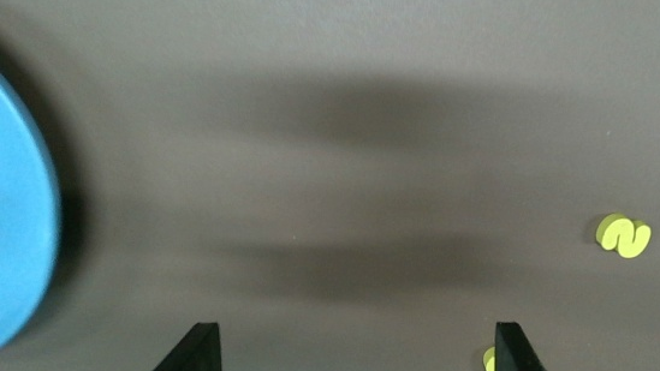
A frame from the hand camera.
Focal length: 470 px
Input: Which way should you move, and how far in each direction, so you point directly at the blue plate at x=30, y=204?
Output: Left 15.7 centimetres, up 3.5 centimetres.
